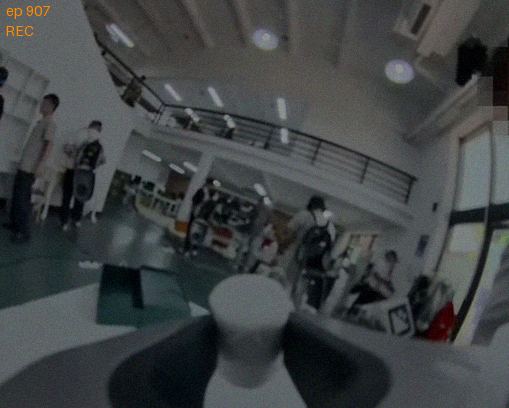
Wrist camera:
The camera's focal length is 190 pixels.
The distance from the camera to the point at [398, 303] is twenty-five centimetres.
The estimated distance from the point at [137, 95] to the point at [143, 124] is ninety-six centimetres.
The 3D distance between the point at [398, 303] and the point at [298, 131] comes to four hundred seventy-three centimetres.
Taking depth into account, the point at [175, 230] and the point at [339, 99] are five hundred forty-two centimetres apart.
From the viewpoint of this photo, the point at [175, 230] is four hundred eight centimetres away.
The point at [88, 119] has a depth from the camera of two hundred thirty-three centimetres.
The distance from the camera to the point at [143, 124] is four hundred ninety-four centimetres.
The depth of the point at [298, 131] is four hundred forty-six centimetres.
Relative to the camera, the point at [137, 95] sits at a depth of four hundred sixty-seven centimetres.
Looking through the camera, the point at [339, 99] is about four hundred fifty-three centimetres away.
